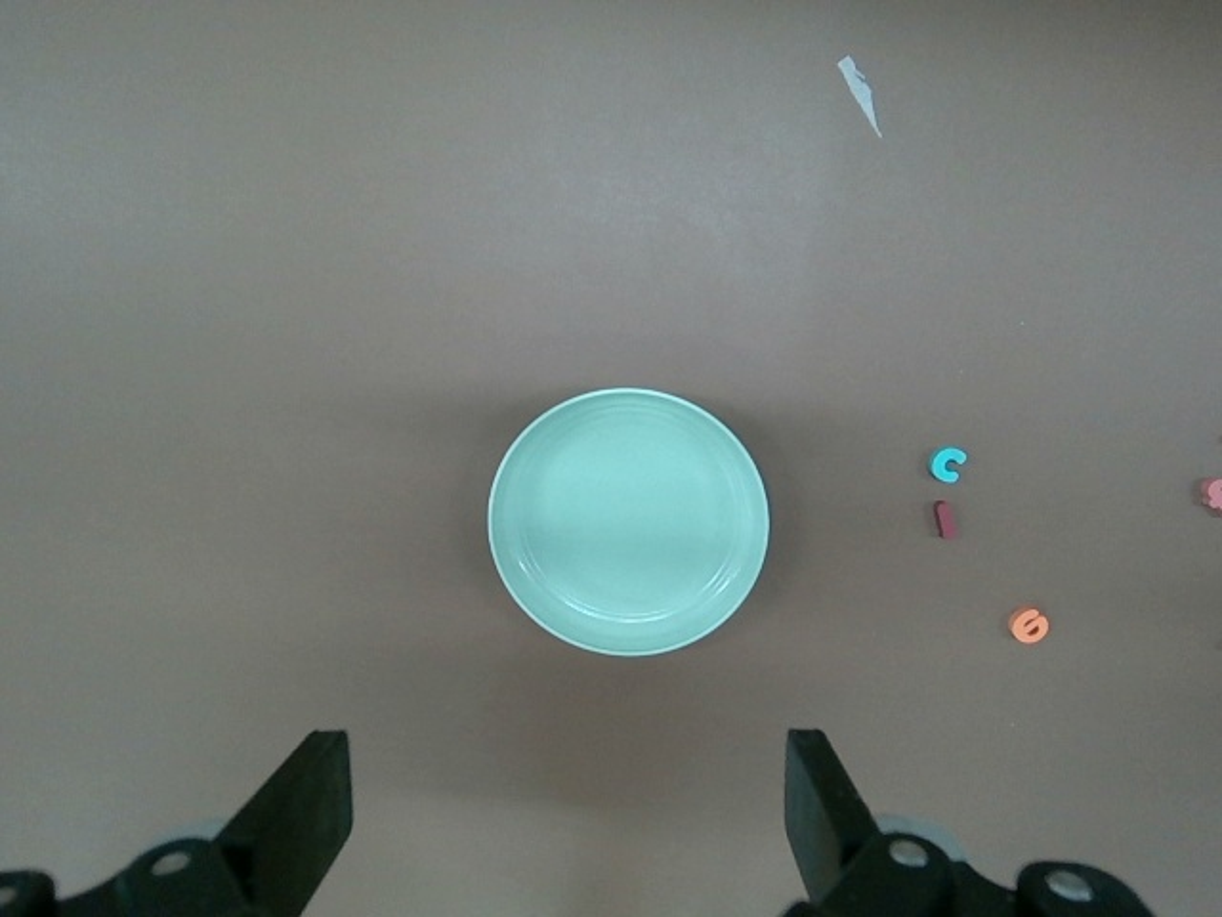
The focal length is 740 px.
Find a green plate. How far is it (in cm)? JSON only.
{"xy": [625, 505], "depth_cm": 53.9}
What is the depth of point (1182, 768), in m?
0.568
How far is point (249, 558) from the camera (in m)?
0.570
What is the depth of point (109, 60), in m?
0.492
